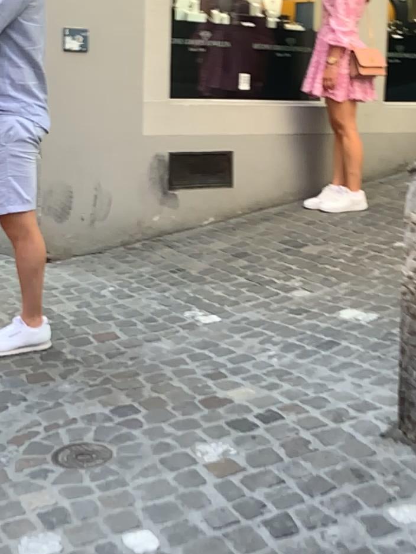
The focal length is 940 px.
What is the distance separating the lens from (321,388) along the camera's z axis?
3.23m

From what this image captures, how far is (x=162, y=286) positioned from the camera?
177 inches

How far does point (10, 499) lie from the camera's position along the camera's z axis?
2585 millimetres

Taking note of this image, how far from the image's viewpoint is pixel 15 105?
11.1 ft

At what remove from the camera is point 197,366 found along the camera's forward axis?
3.49 meters

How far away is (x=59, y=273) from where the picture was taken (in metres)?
4.77

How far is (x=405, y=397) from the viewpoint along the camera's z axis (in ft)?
9.32

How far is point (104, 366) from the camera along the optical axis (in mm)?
3534
